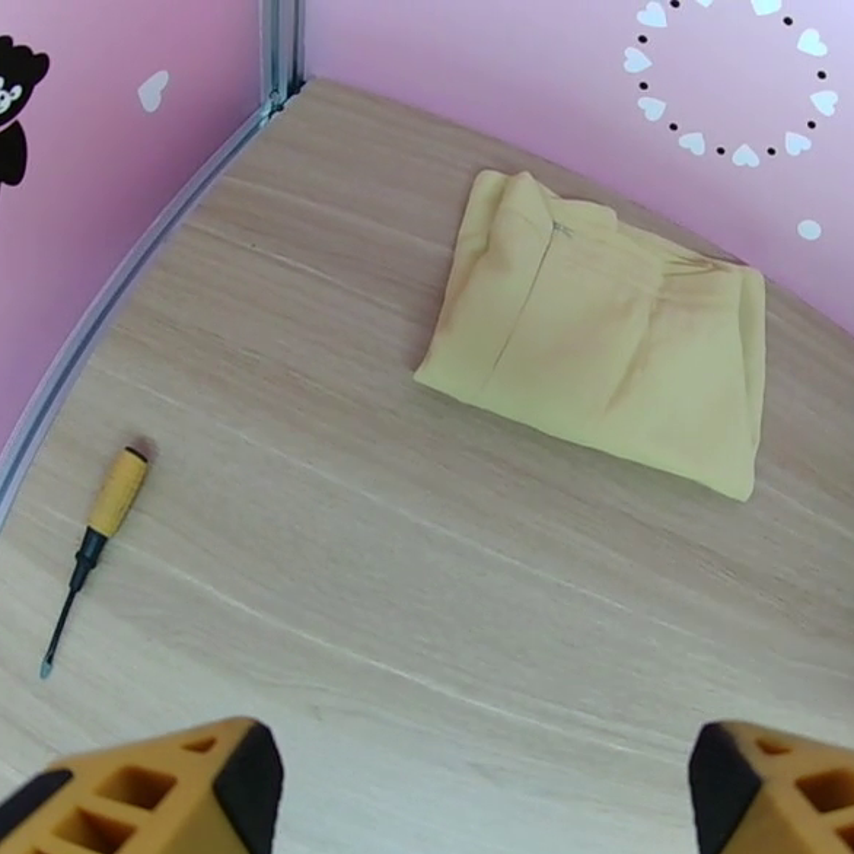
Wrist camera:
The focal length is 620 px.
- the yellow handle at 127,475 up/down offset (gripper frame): Down by 0.075 m
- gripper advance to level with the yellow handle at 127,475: 0.223 m
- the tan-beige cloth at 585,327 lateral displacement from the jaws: Right by 0.069 m
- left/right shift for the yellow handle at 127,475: Left by 0.212 m
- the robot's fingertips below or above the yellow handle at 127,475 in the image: Below
